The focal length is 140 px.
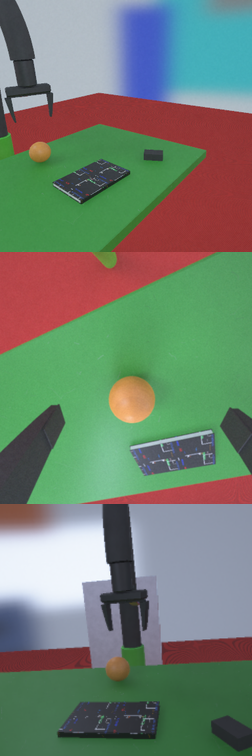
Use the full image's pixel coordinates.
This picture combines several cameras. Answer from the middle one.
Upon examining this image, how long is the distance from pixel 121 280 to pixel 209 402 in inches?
37.71

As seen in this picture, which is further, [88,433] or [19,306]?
[19,306]

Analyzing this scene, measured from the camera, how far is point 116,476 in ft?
1.310

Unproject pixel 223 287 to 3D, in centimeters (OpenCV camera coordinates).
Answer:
(11.2, -10.4, 16.5)

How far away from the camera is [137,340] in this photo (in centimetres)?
19.8

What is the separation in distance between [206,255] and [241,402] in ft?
3.320

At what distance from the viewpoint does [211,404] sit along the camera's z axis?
259mm

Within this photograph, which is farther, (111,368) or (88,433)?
(88,433)

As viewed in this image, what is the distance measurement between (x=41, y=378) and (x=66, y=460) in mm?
244

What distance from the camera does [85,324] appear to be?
0.187 metres

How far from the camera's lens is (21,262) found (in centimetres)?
87.4

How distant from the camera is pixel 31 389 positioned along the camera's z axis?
24.2 centimetres

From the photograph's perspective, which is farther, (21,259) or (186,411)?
(21,259)

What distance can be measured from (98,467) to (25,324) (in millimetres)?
1151

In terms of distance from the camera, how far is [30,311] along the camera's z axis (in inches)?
39.98

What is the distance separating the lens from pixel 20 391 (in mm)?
245

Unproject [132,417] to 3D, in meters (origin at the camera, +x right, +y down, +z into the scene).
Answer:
(0.008, 0.051, 0.183)
